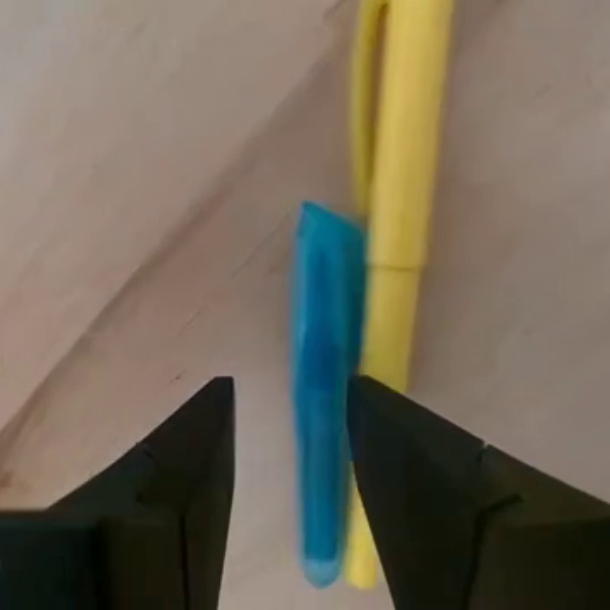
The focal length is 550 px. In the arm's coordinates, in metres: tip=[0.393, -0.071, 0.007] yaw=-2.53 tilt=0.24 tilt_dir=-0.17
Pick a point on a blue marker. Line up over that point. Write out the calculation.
Blue marker: at (324, 382)
Going straight down, the gripper lands at: (301, 383)
Offset right in the picture ≈ 0.005 m
Offset up in the picture ≈ 0.000 m
Picture right, in the arm's axes = (cos(yaw), sin(yaw)) = (cos(-2.53), sin(-2.53)) = (-0.819, -0.574)
Picture up, in the arm's axes = (-sin(yaw), cos(yaw)) = (0.574, -0.819)
Move = offset right * picture right + offset up * picture up = 0.005 * (-0.819, -0.574) + 0.000 * (0.574, -0.819) = (-0.004, -0.003) m
New position = tip + move = (0.393, -0.071) + (-0.004, -0.003) = (0.389, -0.074) m
Length of the move = sqrt((-0.004)^2 + (-0.003)^2) = 0.005 m
Lined up before the move (within 0.02 m)? 0.005 < 0.02, so yes
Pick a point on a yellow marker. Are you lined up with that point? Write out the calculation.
Yellow marker: at (402, 202)
Going straight down, the gripper lands at: (301, 383)
Offset right in the picture ≈ 0.020 m
Offset up in the picture ≈ 0.040 m
Picture right, in the arm's axes = (cos(yaw), sin(yaw)) = (cos(-2.53), sin(-2.53)) = (-0.819, -0.574)
Picture up, in the arm's axes = (-sin(yaw), cos(yaw)) = (0.574, -0.819)
Move = offset right * picture right + offset up * picture up = 0.020 * (-0.819, -0.574) + 0.040 * (0.574, -0.819) = (0.007, -0.044) m
New position = tip + move = (0.393, -0.071) + (0.007, -0.044) = (0.400, -0.115) m
Length of the move = sqrt(0.007^2 + (-0.044)^2) = 0.045 m
Lined up (within 0.02 m)? 0.045 >= 0.02, so no
